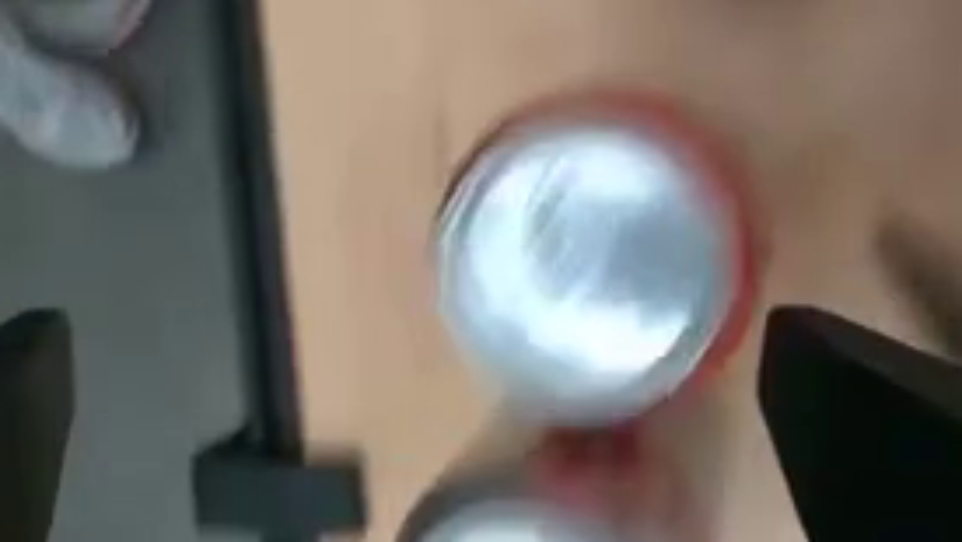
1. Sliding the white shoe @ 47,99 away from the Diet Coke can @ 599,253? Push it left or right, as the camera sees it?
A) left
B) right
A)
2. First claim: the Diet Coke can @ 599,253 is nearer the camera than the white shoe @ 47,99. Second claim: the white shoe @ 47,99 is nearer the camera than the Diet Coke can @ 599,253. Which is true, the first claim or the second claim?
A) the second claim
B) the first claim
B)
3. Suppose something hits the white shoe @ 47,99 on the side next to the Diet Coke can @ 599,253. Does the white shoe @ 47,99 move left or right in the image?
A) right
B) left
B)
